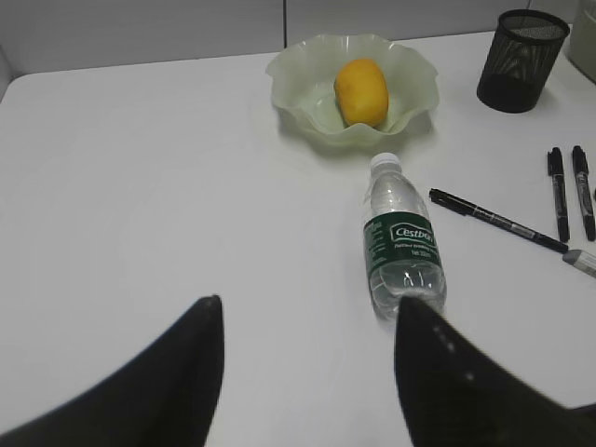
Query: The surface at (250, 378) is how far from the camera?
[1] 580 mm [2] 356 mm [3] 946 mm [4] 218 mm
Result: 2
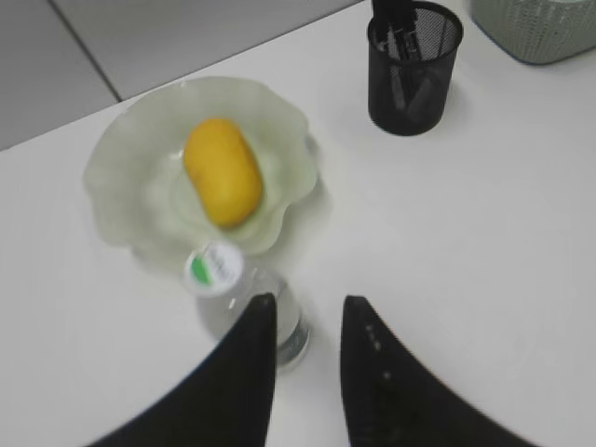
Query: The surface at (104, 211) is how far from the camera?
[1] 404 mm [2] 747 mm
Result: 1
